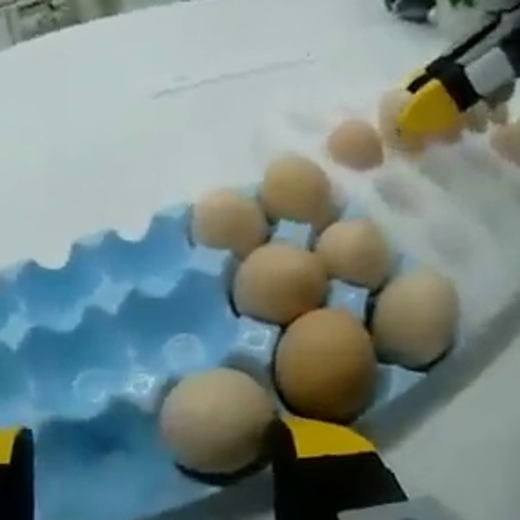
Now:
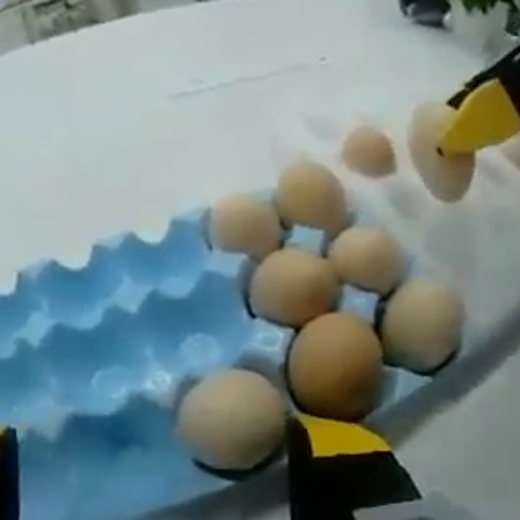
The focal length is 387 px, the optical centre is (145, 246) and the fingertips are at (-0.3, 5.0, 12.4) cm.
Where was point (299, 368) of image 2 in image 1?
[286, 367]
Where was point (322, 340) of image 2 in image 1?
[311, 338]
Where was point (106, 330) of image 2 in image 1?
[86, 331]
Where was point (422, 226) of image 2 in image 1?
[411, 219]
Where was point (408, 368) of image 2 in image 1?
[401, 364]
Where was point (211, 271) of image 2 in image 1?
[194, 269]
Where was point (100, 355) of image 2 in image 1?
[80, 357]
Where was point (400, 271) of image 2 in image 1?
[390, 265]
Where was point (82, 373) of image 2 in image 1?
[62, 376]
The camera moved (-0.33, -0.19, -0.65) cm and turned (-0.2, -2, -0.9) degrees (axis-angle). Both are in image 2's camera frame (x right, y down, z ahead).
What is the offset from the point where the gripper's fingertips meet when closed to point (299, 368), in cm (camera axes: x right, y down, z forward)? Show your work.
In image 1: (286, 367)
Lens distortion: too large to triangulate
Depth ≈ 13.5 cm
Right of the camera ≈ 5.9 cm
Down from the camera ≈ 4.7 cm
From the fingertips = (right, down, depth) − fingertips = (5.9, 4.7, 13.5) − (-0.3, 5.0, 12.4) = (6.2, -0.3, 1.1) cm
If I closed now, would that point be between the fingertips? no
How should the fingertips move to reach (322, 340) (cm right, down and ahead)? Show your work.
In image 1: (311, 338)
Lens distortion: too large to triangulate
Depth ≈ 13.2 cm
Right of the camera ≈ 6.7 cm
Down from the camera ≈ 3.5 cm
From the fingertips = (right, down, depth) − fingertips = (6.7, 3.5, 13.2) − (-0.3, 5.0, 12.4) = (7.0, -1.5, 0.8) cm
If I closed now, would that point be between the fingertips? no
